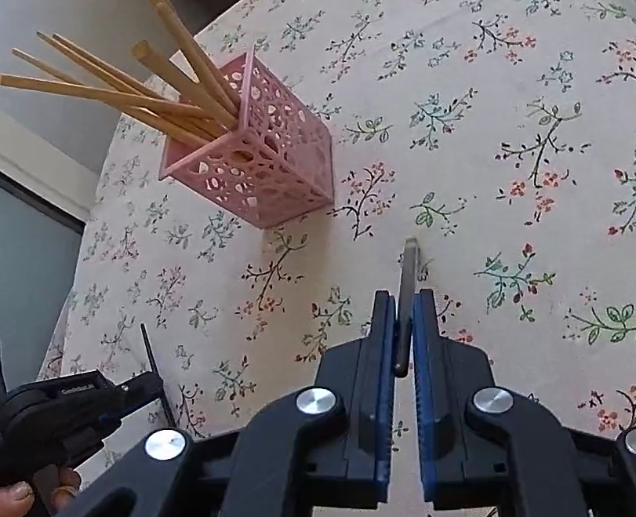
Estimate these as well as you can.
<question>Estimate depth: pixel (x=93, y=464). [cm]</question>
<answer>~40.2 cm.</answer>
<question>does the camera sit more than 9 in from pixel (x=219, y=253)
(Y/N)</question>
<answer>Y.</answer>
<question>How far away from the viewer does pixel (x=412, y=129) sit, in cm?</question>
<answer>~32.0 cm.</answer>
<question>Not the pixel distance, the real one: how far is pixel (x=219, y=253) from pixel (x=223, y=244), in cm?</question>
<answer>~0.9 cm.</answer>
